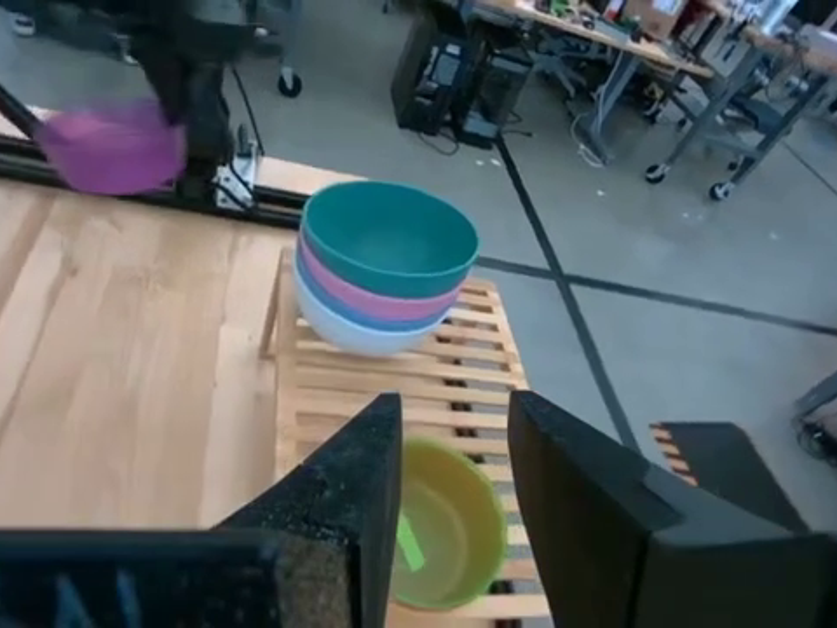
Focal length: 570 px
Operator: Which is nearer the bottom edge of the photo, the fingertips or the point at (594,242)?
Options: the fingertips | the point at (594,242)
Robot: the fingertips
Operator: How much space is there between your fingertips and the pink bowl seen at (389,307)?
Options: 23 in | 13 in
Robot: 13 in
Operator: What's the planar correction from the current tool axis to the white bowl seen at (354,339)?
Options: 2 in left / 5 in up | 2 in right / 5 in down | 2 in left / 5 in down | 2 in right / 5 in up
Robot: 2 in left / 5 in down
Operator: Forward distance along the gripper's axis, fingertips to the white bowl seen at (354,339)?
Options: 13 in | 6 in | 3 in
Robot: 13 in
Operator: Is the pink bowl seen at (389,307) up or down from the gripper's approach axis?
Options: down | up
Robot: down
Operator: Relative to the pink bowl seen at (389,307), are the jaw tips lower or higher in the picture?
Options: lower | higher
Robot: lower
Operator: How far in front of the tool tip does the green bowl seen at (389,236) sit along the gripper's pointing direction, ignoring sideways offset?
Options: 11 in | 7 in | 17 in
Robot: 17 in
